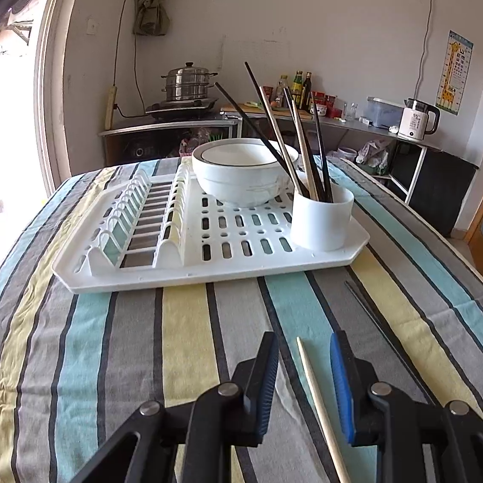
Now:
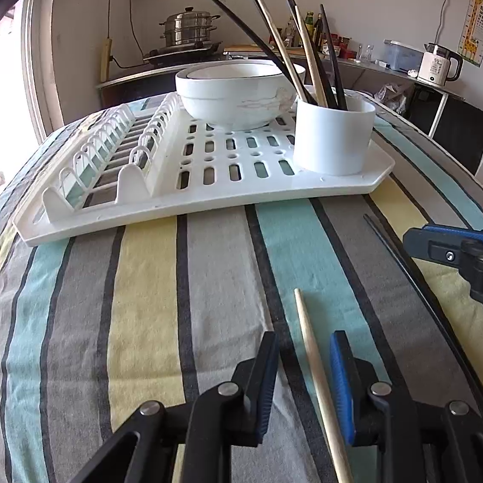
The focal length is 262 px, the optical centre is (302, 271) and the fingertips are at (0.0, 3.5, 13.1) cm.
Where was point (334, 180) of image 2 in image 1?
[323, 255]
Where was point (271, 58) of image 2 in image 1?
[271, 151]
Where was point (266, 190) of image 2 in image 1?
[272, 265]
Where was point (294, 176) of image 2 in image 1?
[292, 252]
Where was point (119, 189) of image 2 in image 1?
[157, 258]
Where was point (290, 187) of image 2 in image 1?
[290, 263]
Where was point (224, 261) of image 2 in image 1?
[245, 318]
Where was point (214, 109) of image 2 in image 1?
[226, 191]
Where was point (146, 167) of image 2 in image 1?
[176, 240]
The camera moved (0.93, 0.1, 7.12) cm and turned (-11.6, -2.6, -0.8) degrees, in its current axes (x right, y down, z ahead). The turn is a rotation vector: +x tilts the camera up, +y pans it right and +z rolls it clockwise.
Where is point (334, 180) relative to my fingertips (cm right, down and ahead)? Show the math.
In image 1: (323, 255)
Lens distortion: too large to triangulate
Depth ≈ 20.9 cm
Right of the camera ≈ 2.7 cm
Down from the camera ≈ -7.7 cm
From the fingertips = (right, down, depth) − fingertips = (2.7, -7.7, 20.9) − (0.0, 3.5, 13.1) = (2.7, -11.2, 7.8) cm
Between the fingers? no
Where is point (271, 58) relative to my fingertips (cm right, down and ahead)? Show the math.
In image 1: (271, 151)
Lens distortion: too large to triangulate
Depth ≈ 16.3 cm
Right of the camera ≈ -2.6 cm
Down from the camera ≈ -17.7 cm
From the fingertips = (right, down, depth) − fingertips = (-2.6, -17.7, 16.3) − (0.0, 3.5, 13.1) = (-2.6, -21.2, 3.2) cm
Between the fingers? no
